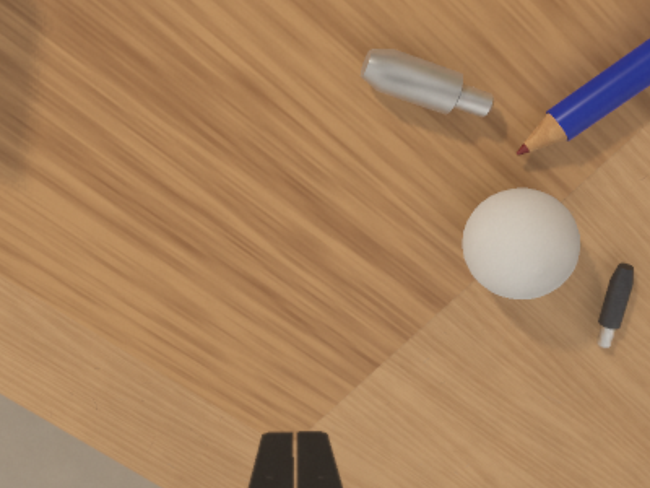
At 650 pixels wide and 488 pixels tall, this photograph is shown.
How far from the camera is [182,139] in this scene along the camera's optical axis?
0.224 meters

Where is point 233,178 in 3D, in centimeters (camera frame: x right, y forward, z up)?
(-3.4, 23.2, 2.5)

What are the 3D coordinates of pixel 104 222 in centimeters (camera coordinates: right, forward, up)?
(-8.5, 23.7, 0.8)

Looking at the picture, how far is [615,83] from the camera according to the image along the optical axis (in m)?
0.212

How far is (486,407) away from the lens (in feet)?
0.953

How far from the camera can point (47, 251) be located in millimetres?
242

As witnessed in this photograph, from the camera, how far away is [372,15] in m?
0.209

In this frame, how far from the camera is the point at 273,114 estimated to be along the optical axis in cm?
22.2

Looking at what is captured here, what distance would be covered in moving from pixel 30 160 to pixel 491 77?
16.8cm

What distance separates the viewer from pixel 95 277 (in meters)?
0.248

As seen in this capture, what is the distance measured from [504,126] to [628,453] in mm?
181

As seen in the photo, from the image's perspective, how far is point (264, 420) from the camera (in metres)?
0.287

